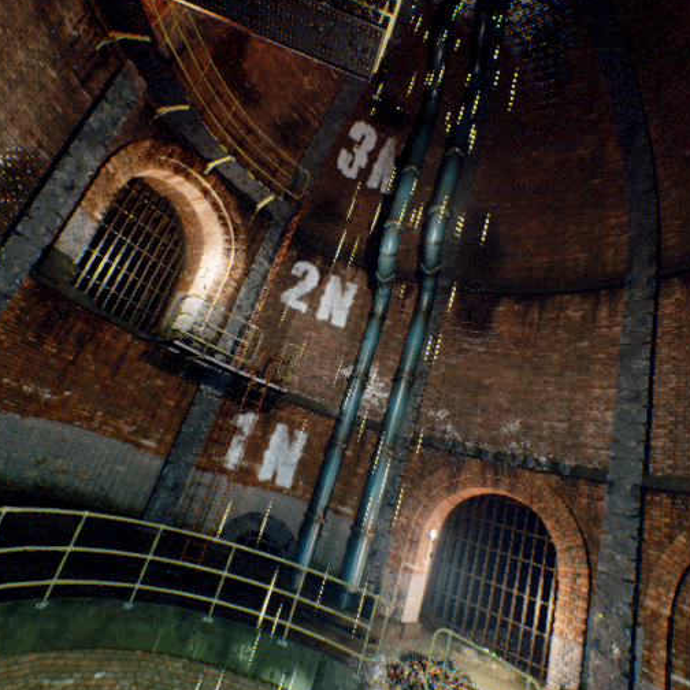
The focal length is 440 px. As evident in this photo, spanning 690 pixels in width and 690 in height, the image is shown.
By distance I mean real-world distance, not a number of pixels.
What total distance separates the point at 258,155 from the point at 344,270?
4.37m

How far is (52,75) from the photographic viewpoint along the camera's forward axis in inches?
314

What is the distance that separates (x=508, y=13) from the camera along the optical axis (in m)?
12.7

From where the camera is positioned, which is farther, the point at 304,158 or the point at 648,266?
the point at 304,158

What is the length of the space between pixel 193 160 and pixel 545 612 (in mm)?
23921

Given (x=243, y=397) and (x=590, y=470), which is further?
(x=243, y=397)

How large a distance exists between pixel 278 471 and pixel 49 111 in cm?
977

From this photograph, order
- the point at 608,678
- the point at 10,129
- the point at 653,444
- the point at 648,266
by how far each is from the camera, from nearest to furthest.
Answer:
the point at 10,129 → the point at 608,678 → the point at 653,444 → the point at 648,266

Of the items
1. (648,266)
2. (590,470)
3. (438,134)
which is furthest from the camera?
(438,134)

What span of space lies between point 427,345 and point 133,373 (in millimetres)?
8202

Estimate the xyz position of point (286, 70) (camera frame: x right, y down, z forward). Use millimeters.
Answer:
(-1774, -8326, 12966)

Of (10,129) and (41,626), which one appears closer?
(41,626)

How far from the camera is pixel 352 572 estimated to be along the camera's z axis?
11.1 metres

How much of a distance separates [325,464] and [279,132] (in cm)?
1018

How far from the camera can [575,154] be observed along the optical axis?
13.0 metres

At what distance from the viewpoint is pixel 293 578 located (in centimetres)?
1110

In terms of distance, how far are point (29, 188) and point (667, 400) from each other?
13572 mm

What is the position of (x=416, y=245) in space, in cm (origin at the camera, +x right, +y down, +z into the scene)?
(242, -340, 1482)

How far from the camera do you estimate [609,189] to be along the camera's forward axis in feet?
40.4

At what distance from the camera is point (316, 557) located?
1176cm

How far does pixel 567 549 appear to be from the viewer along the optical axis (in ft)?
31.7

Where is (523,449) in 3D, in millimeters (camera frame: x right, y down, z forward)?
(4504, 2624, 11278)

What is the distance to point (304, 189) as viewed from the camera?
12934 millimetres
